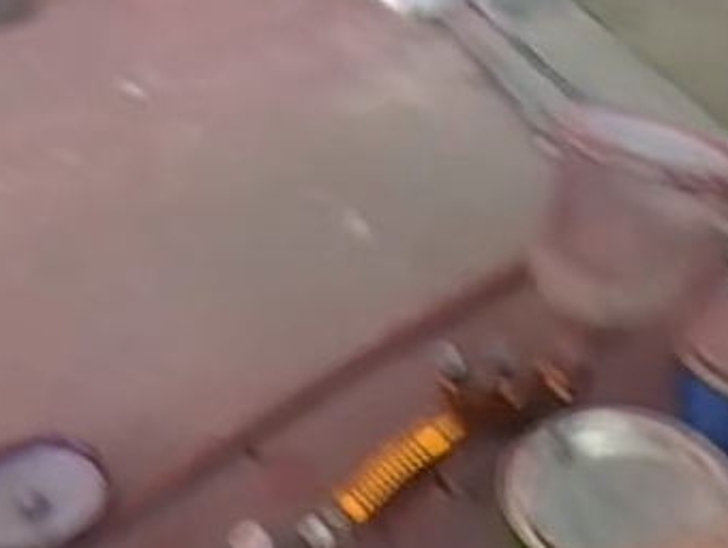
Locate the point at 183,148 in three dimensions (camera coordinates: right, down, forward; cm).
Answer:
(-19.3, -13.4, 130.7)

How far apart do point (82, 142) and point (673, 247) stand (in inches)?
32.32

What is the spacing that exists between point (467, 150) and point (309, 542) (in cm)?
57.4

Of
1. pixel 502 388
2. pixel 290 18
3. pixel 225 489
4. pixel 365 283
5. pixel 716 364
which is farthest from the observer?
pixel 290 18

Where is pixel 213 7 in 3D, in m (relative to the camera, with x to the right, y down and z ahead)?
(-0.197, -0.349, 1.600)

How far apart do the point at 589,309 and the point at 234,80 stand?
797 millimetres

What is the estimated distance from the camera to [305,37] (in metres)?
1.467

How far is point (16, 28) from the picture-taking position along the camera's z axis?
158.6cm

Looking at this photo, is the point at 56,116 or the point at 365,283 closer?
the point at 365,283

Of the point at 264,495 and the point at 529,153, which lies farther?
the point at 529,153

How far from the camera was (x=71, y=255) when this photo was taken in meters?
1.216

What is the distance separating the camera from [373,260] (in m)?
1.121

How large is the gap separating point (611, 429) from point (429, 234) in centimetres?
50.9

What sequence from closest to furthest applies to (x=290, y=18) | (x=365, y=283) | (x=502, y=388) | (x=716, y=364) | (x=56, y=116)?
(x=716, y=364), (x=502, y=388), (x=365, y=283), (x=56, y=116), (x=290, y=18)

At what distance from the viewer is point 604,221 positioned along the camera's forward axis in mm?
654

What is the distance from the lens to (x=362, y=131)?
4.067 ft

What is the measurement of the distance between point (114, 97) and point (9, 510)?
0.717 m

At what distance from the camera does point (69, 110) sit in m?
1.402

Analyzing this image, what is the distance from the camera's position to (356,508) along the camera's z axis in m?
0.696

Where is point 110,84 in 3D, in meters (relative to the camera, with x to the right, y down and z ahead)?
(-0.300, -0.224, 1.442)

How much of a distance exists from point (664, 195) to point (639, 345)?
3.42 inches

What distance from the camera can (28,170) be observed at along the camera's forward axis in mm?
1290
